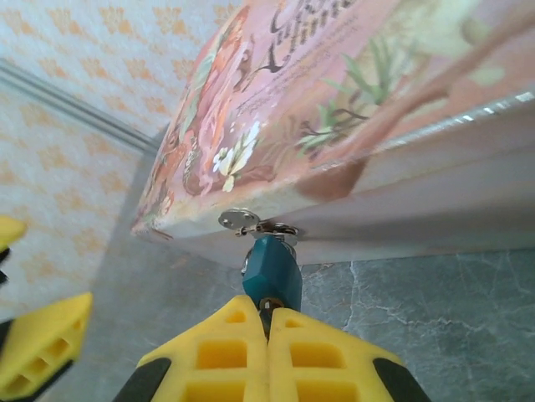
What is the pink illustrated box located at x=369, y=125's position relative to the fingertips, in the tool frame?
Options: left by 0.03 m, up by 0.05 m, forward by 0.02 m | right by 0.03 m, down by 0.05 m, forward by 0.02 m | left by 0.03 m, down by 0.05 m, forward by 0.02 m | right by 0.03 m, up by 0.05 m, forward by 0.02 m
right by 0.03 m, up by 0.05 m, forward by 0.02 m
